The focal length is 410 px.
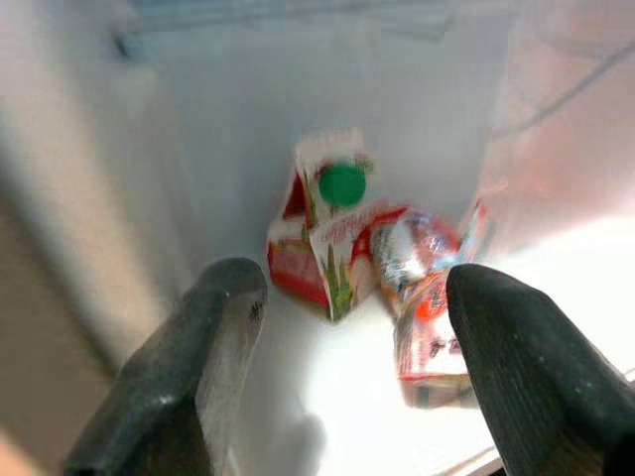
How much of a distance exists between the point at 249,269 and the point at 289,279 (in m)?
0.179

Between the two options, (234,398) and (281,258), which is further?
(281,258)

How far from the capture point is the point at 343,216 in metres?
0.244

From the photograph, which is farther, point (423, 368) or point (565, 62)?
point (565, 62)

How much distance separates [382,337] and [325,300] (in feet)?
0.136

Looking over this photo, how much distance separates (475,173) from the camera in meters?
0.369

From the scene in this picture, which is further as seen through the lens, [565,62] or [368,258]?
[565,62]

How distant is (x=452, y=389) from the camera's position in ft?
0.719

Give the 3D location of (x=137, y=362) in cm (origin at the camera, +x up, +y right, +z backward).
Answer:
(-1.9, -2.8, -6.1)

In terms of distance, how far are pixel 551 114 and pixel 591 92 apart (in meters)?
0.037

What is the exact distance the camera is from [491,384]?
0.252 feet

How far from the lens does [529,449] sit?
6.4 centimetres

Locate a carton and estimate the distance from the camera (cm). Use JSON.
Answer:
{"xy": [322, 233], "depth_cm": 24.1}

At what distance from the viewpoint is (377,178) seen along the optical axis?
25.7 cm

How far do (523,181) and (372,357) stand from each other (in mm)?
246

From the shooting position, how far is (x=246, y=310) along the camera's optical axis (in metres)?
0.080

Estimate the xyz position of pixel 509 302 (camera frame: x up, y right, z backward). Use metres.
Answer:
(-0.012, 0.034, -0.073)

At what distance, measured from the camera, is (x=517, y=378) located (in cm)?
6.7
